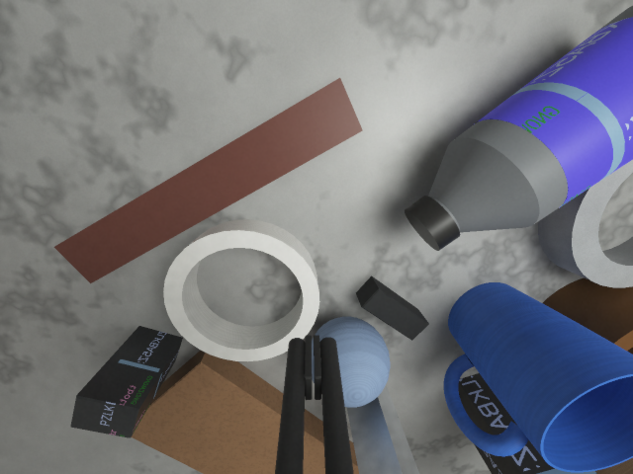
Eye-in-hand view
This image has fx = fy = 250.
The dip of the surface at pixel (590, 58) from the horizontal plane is 67°.
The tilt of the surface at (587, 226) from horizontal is 0°.
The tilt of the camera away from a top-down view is 20°.
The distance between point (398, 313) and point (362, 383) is 5.3 centimeters.
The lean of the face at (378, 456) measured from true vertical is 0°.
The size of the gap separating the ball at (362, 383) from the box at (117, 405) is 9.6 centimeters.
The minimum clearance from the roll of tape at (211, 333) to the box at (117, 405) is 2.3 centimeters.
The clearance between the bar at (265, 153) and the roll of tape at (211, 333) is 0.7 centimeters.
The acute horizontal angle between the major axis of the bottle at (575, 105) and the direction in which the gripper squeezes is 38°.
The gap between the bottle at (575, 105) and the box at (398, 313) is 4.3 centimeters.
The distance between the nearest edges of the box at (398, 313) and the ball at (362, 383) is 0.7 centimeters.
